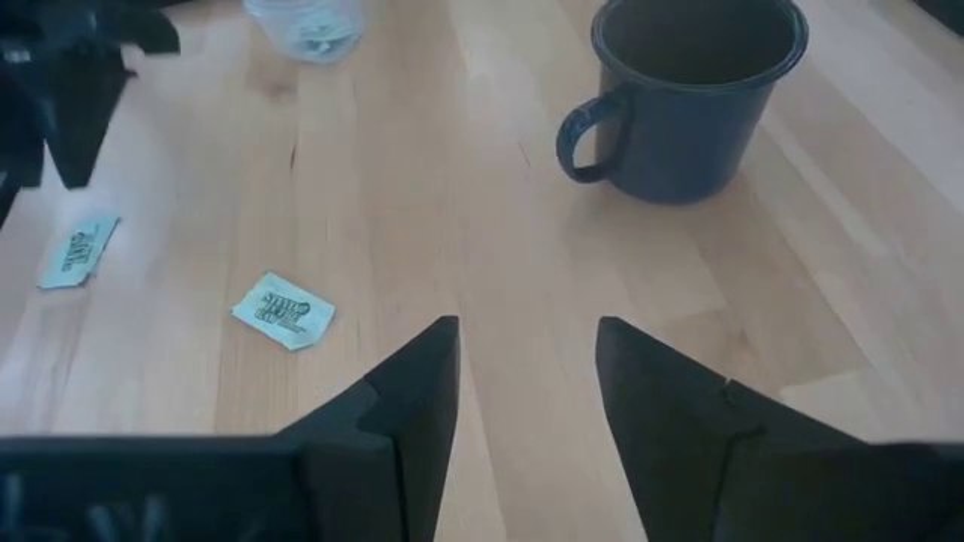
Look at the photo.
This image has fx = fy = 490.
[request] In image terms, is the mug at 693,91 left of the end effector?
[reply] No
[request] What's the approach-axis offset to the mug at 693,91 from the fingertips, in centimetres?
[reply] 14.4 cm
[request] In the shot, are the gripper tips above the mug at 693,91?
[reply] No
